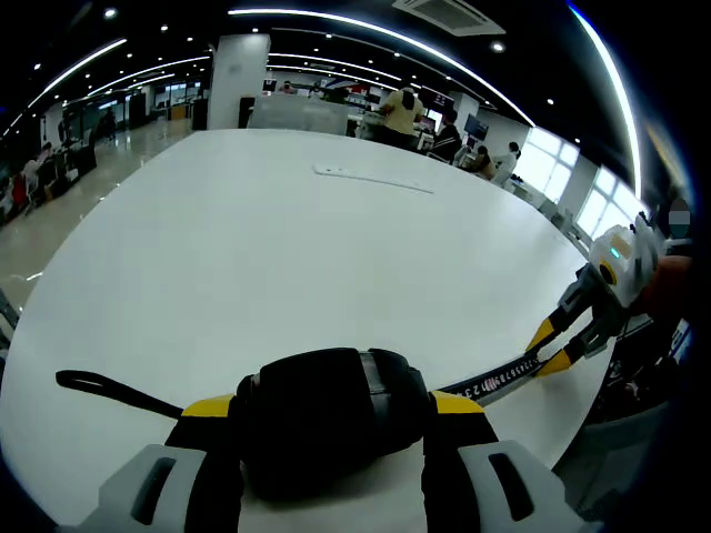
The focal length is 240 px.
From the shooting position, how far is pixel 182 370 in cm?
13.0

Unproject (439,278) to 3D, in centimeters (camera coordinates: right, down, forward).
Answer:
(11.0, -0.5, 25.5)

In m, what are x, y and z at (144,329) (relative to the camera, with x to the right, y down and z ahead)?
(-0.163, 0.039, 0.140)

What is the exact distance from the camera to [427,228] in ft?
1.107

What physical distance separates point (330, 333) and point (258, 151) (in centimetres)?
51.0

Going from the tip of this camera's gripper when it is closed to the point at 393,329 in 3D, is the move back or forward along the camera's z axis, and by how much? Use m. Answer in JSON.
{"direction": "forward", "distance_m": 0.077}

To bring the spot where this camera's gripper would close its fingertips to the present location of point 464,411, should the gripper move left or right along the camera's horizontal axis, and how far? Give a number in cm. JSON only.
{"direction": "right", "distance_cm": 4.9}

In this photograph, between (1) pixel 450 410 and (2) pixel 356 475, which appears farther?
(2) pixel 356 475

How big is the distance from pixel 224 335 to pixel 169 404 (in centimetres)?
7.0

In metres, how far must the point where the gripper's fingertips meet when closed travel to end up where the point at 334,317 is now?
0.082

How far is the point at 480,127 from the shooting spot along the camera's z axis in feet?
15.039

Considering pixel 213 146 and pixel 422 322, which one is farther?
pixel 213 146

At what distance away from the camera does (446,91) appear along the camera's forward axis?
14.240 ft

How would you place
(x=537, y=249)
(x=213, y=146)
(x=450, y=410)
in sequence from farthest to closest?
(x=213, y=146)
(x=537, y=249)
(x=450, y=410)

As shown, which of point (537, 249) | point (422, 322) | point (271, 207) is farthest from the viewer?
point (537, 249)

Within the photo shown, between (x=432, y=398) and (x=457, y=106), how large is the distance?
7148 millimetres

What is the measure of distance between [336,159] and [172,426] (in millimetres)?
572

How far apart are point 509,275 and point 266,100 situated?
49.75 inches

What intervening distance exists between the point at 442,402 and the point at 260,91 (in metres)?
5.215

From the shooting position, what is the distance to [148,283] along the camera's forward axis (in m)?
0.170

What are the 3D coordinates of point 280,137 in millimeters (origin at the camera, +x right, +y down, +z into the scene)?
(-200, -462, 629)

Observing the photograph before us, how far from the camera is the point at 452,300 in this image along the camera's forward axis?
23.3cm

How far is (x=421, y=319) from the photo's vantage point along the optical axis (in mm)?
206

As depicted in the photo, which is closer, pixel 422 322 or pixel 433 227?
pixel 422 322

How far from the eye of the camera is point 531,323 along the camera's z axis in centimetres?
23.2

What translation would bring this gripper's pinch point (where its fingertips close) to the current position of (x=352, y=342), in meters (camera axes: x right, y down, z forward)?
(0.004, -0.012, 0.061)

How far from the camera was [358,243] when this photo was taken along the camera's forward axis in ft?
0.885
